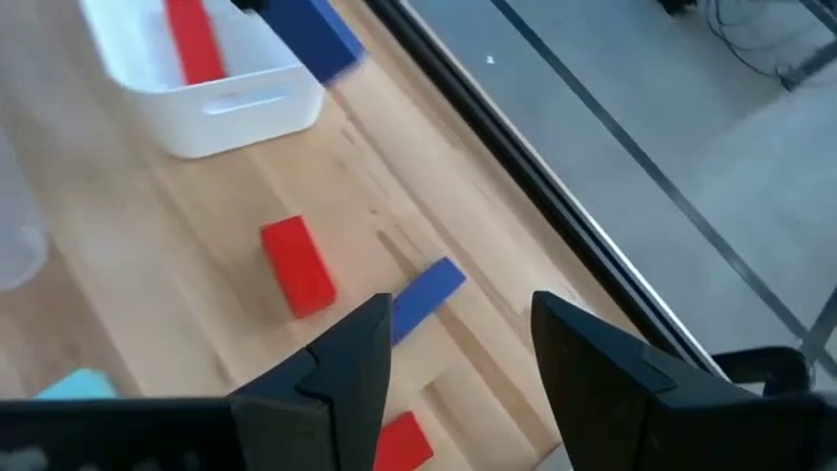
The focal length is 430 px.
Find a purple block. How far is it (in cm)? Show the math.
Location: (425, 297)
Opposite edges: (406, 286), (432, 312)
Size in the image = sqrt((432 - 406)^2 + (312 - 286)^2) = 37 px
True size: about 2.6 cm
Depth = focal length * true size / size in the image = 430 * 2.6 / 37 = 30.2 cm
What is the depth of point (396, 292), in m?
0.317
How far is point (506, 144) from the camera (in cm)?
38.8
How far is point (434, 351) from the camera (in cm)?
30.8
